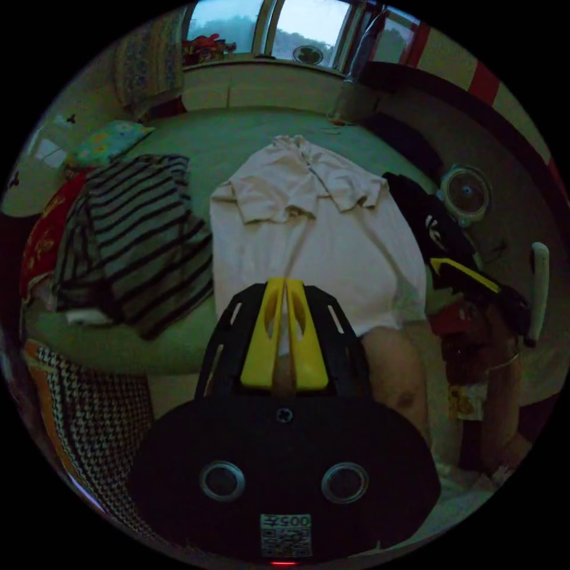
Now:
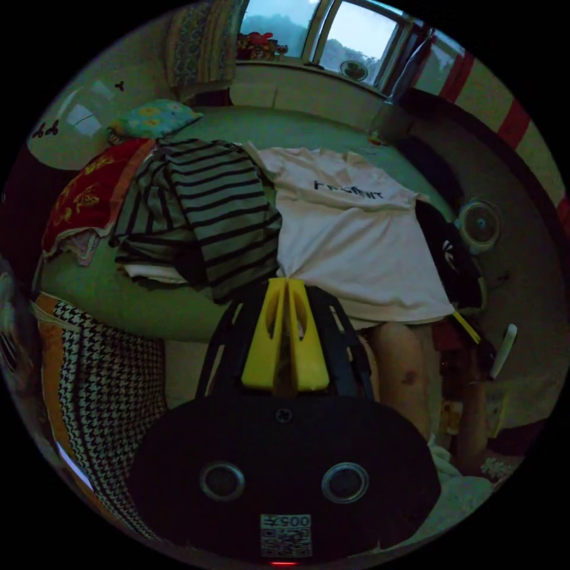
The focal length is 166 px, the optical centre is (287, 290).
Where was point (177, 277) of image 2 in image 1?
[106, 318]
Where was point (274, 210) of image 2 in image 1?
[196, 220]
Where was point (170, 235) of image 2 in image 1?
[89, 276]
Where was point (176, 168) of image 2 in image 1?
[95, 201]
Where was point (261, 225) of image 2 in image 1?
[177, 241]
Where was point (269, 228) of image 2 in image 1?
[190, 242]
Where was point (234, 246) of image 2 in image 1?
[147, 274]
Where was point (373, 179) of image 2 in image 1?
[333, 159]
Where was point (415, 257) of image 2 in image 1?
[392, 243]
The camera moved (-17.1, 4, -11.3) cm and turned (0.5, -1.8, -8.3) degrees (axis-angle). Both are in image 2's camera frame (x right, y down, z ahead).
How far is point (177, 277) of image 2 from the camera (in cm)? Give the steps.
In image 1: (106, 318)
Lens distortion: too large to triangulate
Depth ≈ 39.0 cm
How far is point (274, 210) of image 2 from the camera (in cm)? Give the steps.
In image 1: (196, 220)
Lens distortion: too large to triangulate
Depth ≈ 53.6 cm
